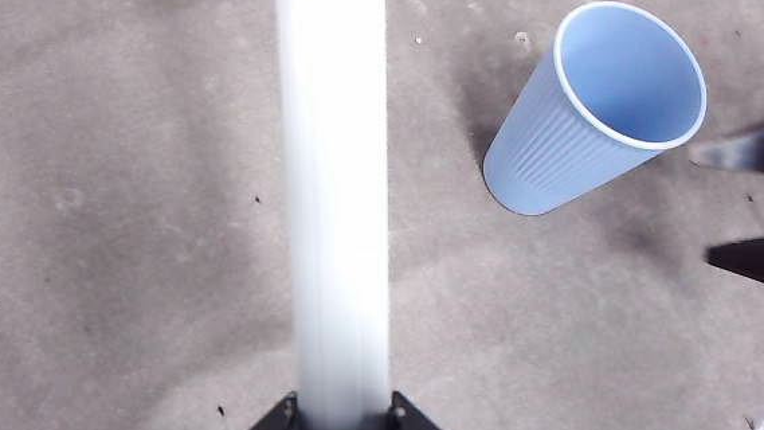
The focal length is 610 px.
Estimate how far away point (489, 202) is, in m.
0.384
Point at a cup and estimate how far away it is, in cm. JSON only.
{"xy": [612, 97], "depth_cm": 34.0}
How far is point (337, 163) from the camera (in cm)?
10.4
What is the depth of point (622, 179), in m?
0.412
